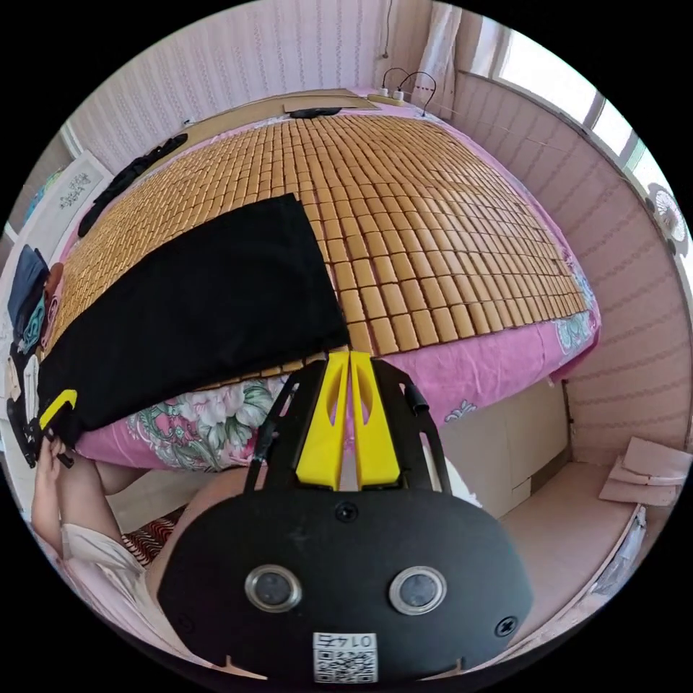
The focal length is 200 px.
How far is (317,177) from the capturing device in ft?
0.929

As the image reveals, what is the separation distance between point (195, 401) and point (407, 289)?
0.283 metres

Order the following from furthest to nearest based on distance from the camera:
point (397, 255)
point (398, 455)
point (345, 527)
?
point (397, 255)
point (398, 455)
point (345, 527)

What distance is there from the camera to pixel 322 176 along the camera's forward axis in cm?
28.5

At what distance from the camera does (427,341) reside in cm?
21.0

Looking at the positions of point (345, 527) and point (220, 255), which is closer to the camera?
point (345, 527)

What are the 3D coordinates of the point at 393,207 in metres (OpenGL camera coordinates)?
(0.070, 0.226, -0.261)

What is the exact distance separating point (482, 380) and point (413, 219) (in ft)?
0.796

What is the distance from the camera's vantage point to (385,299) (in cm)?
22.3

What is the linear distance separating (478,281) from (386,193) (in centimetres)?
20.6

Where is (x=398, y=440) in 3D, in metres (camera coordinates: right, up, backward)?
(0.018, -0.031, -0.067)

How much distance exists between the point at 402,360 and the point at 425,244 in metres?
0.167

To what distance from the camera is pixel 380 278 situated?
0.229m

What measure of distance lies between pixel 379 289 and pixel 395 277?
2.6 centimetres

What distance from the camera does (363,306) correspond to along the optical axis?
22.3cm

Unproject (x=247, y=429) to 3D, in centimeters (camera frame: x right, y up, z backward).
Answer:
(-10.7, -7.9, -19.0)

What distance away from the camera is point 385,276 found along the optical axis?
0.755 ft

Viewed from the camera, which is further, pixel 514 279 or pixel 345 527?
pixel 514 279

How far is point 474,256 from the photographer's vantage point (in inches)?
9.54

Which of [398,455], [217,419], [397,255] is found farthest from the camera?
[397,255]

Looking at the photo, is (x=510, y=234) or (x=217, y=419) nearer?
(x=217, y=419)

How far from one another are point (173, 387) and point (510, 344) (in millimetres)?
426

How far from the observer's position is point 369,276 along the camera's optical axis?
0.755 ft
